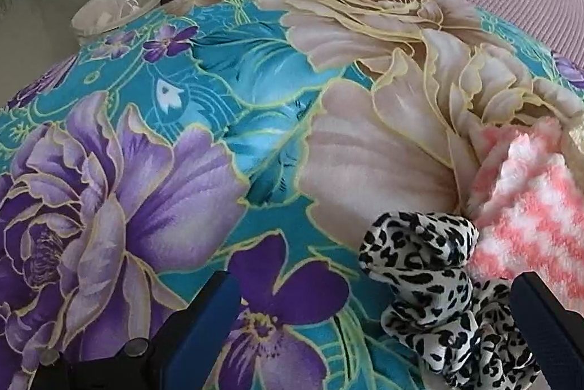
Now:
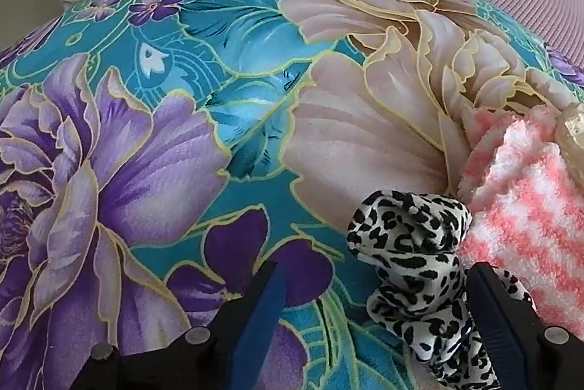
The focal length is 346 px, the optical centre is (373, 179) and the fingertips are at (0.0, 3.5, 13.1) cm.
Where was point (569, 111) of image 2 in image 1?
[576, 119]
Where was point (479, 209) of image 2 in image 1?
[486, 223]
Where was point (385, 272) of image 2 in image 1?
[396, 288]
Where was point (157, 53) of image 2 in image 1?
[173, 88]
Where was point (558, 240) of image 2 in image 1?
[568, 249]
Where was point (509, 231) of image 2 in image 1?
[518, 243]
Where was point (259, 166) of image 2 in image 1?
[276, 193]
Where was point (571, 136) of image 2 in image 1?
[576, 145]
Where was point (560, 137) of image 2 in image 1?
[565, 147]
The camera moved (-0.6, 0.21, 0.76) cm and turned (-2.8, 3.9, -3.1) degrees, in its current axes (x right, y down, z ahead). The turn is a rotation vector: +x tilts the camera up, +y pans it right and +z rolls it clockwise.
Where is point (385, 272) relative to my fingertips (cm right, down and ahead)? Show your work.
Same point in image 1: (396, 288)
Lens distortion: small
Corrected for the turn = (396, 288) rotated by (2.8, -3.9, 3.1) degrees = (367, 270)
Disparity in x = 367 - 385 = -18 px
Pixels from centre = 367 - 373 = -6 px
Depth = (focal length * move right - pixels from centre * move ahead) / disparity = (346 * (-0.6) - (-6) * 0.76) / (-18) = (-207.6 - (-4.56)) / (-18) = -203.04 / (-18) = 11.3 cm
Right of the camera = (x - centre x) * depth / focal length = (385 - 373) * 11.3 / 346 = 0.4 cm
Down from the camera = (y - centre y) * depth / focal length = (272 - 179) * 11.3 / 346 = 3.0 cm
Offset = (right, down, depth) - fingertips = (0.4, 3.0, 11.3) - (0.0, 3.5, 13.1) = (0.4, -0.5, -1.8) cm
Is that point where the fingertips would close? yes
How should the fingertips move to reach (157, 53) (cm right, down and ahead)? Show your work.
Same point in image 1: (173, 88)
Lens distortion: too large to triangulate
Depth ~ 16.2 cm
Right of the camera ~ -12.5 cm
Down from the camera ~ -7.3 cm
Offset = (right, down, depth) - fingertips = (-12.5, -7.3, 16.2) - (0.0, 3.5, 13.1) = (-12.5, -10.8, 3.1) cm
Is that point where the fingertips would close? no
